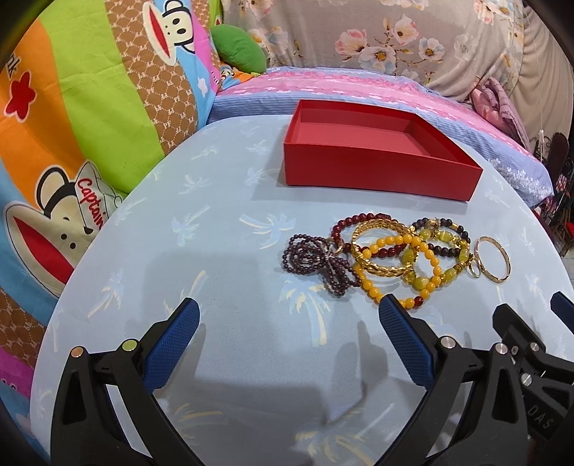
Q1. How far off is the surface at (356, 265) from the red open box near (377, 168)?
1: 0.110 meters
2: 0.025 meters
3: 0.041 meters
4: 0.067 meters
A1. 1

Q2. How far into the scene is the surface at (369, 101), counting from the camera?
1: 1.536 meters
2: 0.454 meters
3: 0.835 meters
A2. 2

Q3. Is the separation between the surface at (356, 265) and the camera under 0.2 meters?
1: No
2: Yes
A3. 2

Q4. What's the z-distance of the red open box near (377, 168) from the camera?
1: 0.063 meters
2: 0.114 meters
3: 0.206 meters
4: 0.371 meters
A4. 3

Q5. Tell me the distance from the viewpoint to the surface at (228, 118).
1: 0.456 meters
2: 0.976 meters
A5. 1

